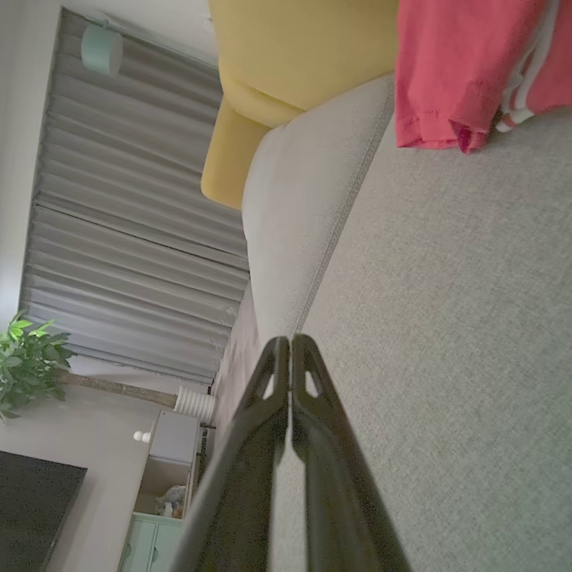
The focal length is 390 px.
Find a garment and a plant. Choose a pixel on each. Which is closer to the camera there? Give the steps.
Garment: at (503, 56), depth ≈ 16.0 cm
Plant: at (22, 362), depth ≈ 305.3 cm
Comparison: 16.0 < 305.3
Answer: garment
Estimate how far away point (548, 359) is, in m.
0.146
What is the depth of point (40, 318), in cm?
387.0
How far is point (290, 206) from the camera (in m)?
0.800
